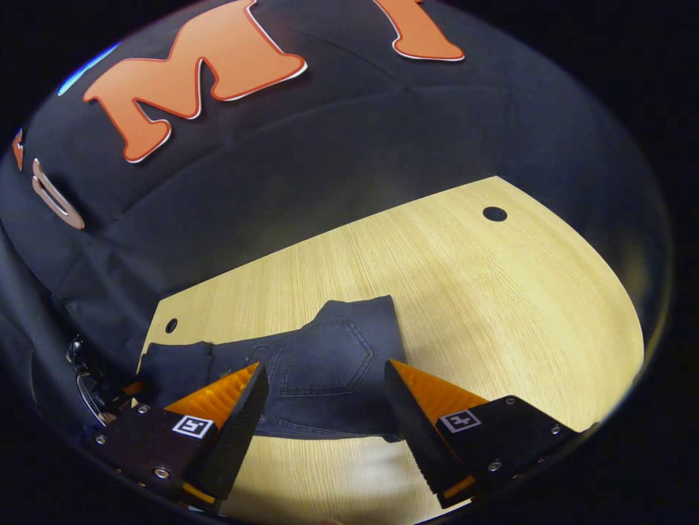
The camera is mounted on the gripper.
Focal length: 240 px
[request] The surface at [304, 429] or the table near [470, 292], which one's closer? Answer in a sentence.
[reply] The surface at [304, 429] is nearer.
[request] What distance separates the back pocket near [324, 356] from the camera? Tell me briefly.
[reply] Close to 26.0 centimeters.
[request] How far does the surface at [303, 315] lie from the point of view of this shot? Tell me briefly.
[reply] 39.6 centimeters, roughly.
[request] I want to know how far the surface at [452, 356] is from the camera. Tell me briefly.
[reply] About 26.8 centimeters from the camera.
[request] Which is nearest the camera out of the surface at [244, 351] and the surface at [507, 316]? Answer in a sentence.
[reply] It's the surface at [507, 316].
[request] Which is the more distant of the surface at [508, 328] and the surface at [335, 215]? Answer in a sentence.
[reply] The surface at [335, 215] is the more distant one.
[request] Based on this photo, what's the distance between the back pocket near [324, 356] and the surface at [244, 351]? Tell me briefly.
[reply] 18.6 centimeters
